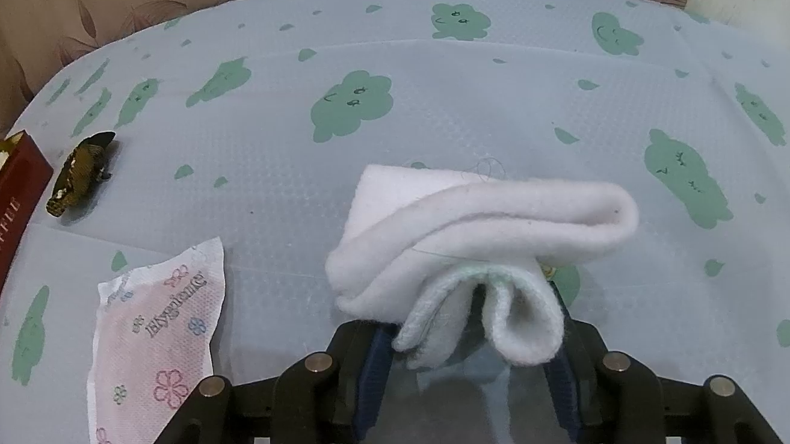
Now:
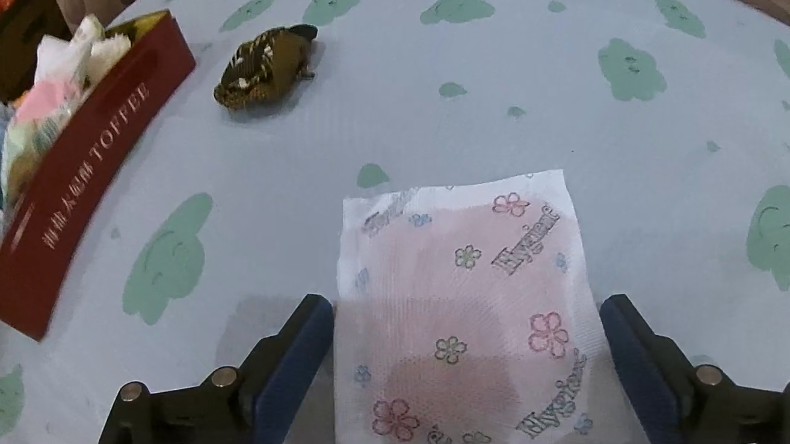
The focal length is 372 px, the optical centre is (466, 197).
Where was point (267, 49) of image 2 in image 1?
[73, 162]
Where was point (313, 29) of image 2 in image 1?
[109, 134]
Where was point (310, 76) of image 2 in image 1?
[108, 176]
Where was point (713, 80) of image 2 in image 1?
[467, 83]
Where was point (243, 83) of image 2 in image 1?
[60, 194]
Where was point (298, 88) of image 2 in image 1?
[99, 189]
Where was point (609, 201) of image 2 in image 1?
[272, 258]
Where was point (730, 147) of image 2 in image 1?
[457, 161]
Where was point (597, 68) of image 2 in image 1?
[316, 112]
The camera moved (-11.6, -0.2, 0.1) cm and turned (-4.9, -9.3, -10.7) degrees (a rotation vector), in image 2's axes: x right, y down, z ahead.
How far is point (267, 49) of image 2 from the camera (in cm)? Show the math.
Match in image 1: (73, 162)
Lens distortion: too large to triangulate
Estimated depth ≈ 17.0 cm
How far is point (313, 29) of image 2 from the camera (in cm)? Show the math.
Match in image 1: (109, 134)
Lens distortion: too large to triangulate
Estimated depth ≈ 19.4 cm
